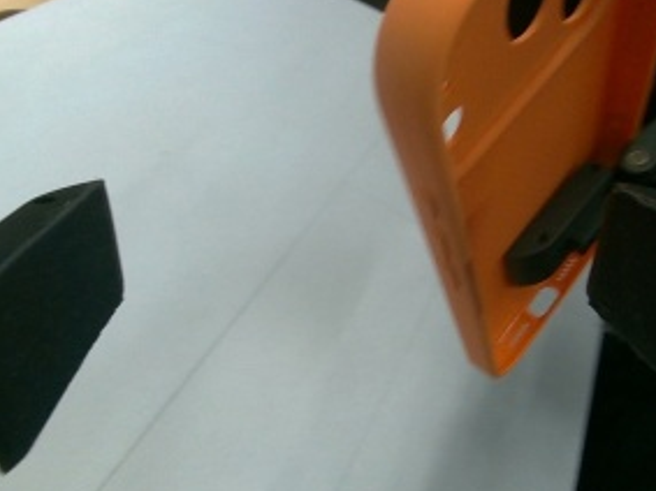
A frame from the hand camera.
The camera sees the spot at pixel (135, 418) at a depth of 23.9 cm.
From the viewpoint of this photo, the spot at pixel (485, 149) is 11.3 cm away.
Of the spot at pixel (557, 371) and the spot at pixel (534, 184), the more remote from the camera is the spot at pixel (557, 371).
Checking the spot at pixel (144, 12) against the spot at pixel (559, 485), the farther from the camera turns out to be the spot at pixel (144, 12).
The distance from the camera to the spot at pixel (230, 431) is 24.5 cm.
